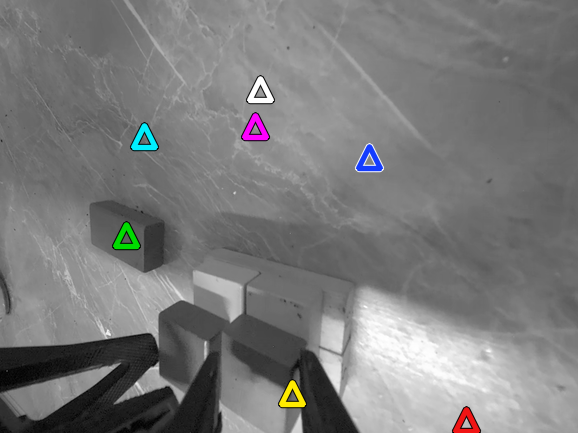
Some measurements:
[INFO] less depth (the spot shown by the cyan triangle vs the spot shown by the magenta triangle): the spot shown by the magenta triangle
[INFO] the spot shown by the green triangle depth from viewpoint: 17cm
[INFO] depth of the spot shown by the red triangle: 12cm
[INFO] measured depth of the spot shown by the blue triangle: 11cm
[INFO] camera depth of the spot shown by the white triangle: 13cm
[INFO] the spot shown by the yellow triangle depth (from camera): 10cm
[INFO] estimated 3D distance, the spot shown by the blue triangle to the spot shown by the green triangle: 15cm
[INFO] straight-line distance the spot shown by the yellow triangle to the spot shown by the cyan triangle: 16cm
